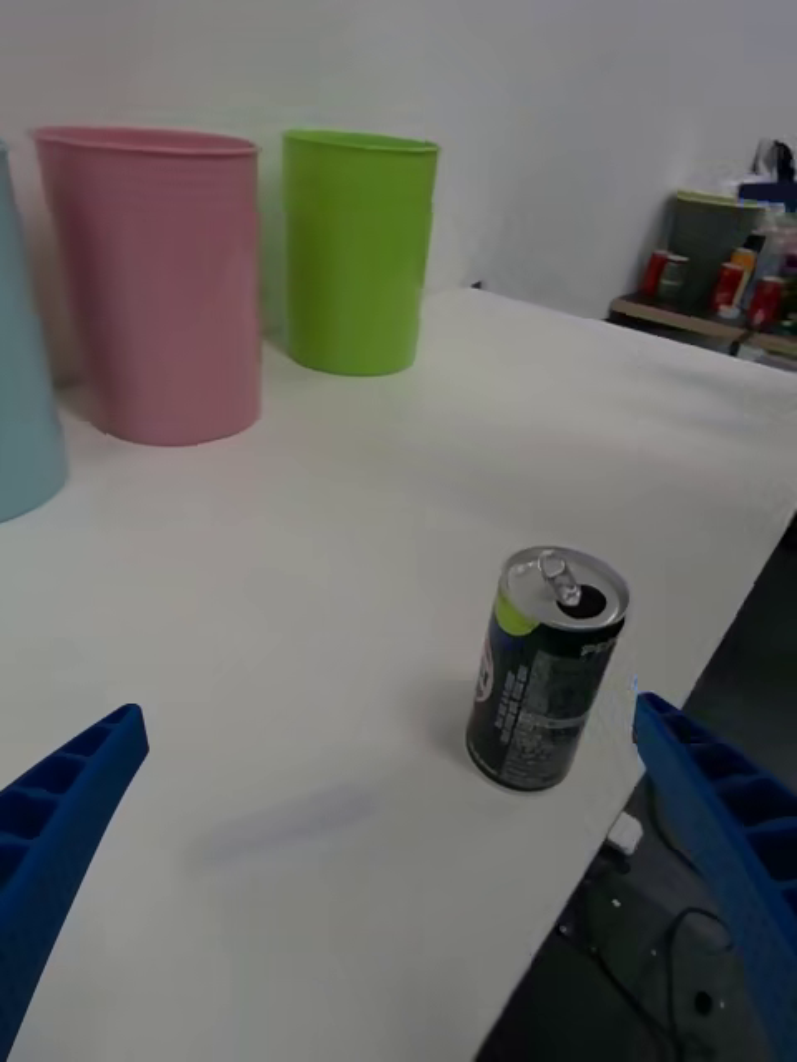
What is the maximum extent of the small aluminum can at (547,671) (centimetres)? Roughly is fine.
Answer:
11 cm
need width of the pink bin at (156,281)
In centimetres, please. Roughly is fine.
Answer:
15 cm
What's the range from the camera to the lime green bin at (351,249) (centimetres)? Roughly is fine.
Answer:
65 cm
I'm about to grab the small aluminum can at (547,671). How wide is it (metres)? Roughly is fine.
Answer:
0.05 m
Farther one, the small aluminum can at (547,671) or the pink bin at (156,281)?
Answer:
the pink bin
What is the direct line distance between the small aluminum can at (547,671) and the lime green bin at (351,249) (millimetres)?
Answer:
527 mm
